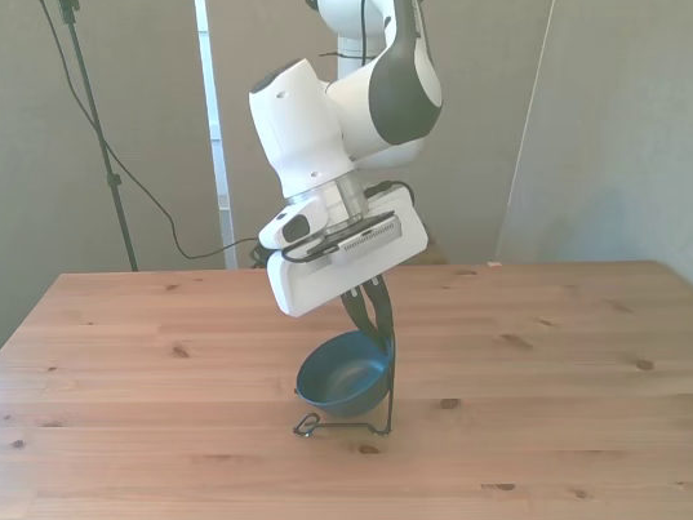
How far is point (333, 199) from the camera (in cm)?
54.5
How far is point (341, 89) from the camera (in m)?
0.57
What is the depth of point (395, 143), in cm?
57.9
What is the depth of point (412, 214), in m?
0.60
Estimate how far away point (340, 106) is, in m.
0.57
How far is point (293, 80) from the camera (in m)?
0.52
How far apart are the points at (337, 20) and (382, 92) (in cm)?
23.2
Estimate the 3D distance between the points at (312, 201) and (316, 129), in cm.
7.4
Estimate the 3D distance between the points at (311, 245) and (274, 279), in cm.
5.6
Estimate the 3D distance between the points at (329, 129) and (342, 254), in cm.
13.8
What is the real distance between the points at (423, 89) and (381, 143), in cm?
7.4
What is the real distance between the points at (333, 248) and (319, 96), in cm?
16.4
